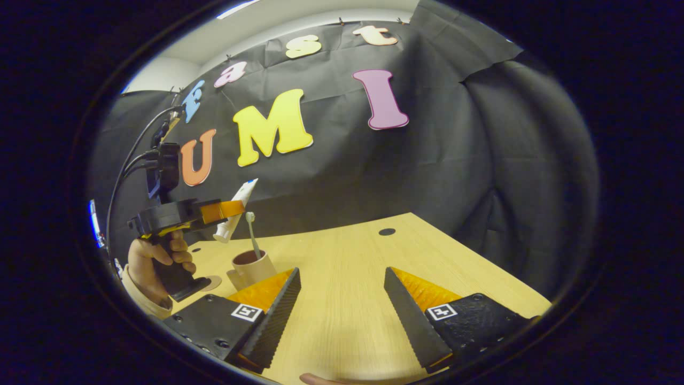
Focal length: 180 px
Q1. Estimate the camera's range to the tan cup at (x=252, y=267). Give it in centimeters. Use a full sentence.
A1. The tan cup at (x=252, y=267) is at a depth of 24.2 cm.

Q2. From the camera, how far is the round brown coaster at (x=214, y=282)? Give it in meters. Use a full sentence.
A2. The round brown coaster at (x=214, y=282) sits 0.303 m from the camera.

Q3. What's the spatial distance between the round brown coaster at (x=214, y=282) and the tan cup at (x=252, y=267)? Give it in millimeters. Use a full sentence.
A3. The direct distance between the round brown coaster at (x=214, y=282) and the tan cup at (x=252, y=267) works out to 233 mm.

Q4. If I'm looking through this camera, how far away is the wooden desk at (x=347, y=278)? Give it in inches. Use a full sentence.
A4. The wooden desk at (x=347, y=278) sits 12.3 in from the camera.

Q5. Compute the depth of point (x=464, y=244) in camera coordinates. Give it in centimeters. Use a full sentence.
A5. The camera sees point (x=464, y=244) at a depth of 58.5 cm.

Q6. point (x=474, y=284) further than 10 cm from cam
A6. yes

